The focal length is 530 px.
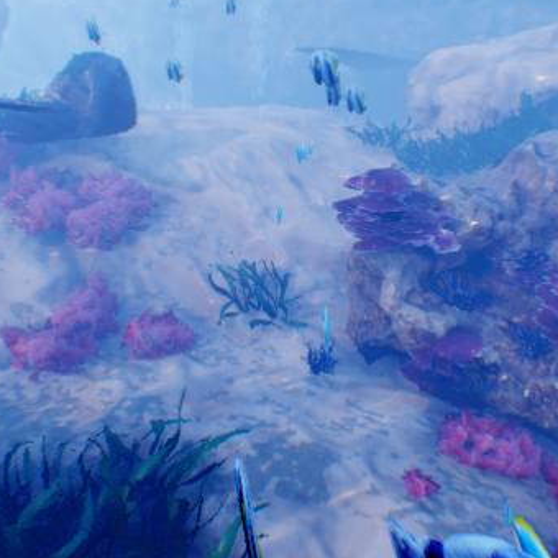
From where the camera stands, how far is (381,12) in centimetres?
2266

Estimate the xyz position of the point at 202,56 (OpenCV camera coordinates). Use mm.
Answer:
(-3998, -11640, 26081)

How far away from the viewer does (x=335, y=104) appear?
8.18m

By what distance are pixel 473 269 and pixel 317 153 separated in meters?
5.78

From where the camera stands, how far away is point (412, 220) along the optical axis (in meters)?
8.60

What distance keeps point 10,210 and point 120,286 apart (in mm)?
2932

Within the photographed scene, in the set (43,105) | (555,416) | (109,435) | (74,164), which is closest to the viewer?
(109,435)

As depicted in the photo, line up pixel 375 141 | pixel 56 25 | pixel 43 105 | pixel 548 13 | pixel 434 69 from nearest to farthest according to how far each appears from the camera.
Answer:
pixel 43 105 → pixel 375 141 → pixel 434 69 → pixel 548 13 → pixel 56 25

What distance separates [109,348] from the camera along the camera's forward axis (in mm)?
8838

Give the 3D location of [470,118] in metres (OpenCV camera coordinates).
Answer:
(5.03, -4.27, 13.52)

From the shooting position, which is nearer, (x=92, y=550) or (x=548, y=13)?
(x=92, y=550)

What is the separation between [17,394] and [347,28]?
70.7 feet

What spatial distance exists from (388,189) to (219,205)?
4.62 m

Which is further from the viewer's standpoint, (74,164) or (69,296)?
(74,164)

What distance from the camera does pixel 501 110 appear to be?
44.4 ft

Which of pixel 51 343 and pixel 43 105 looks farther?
pixel 43 105

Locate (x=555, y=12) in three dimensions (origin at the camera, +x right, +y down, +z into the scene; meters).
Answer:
(10.35, -10.04, 18.76)

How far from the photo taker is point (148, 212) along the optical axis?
1092 centimetres

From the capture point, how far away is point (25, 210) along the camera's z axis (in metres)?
10.6

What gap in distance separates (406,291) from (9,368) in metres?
6.21

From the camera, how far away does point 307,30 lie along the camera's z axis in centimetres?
2415

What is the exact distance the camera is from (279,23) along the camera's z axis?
2503cm

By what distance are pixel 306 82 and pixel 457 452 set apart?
70.3 ft
